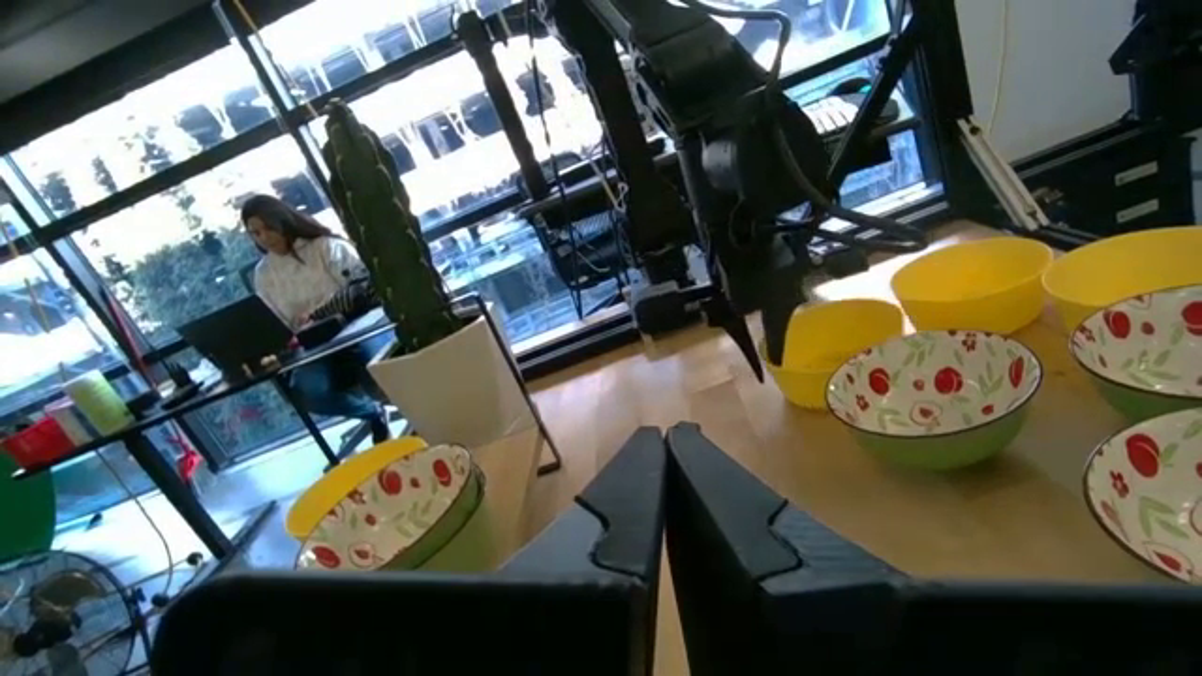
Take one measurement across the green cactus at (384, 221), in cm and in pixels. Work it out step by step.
Real span ≈ 6.1 cm
Opposite edges: (350, 236), (411, 210)
Span in pixels = √((411 − 350)² + (236 − 210)²) = 66 px
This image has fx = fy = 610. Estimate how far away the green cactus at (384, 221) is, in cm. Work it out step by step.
Distance from the camera = focal length × real span ÷ span in pixels = 610 × 6.1 ÷ 66 = 56.4 cm
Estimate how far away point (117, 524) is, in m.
3.00
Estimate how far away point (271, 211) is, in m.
2.51
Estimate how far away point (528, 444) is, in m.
0.53
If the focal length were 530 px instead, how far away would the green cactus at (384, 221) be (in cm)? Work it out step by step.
Distance from the camera = focal length × real span ÷ span in pixels = 530 × 6.1 ÷ 66 = 49.0 cm
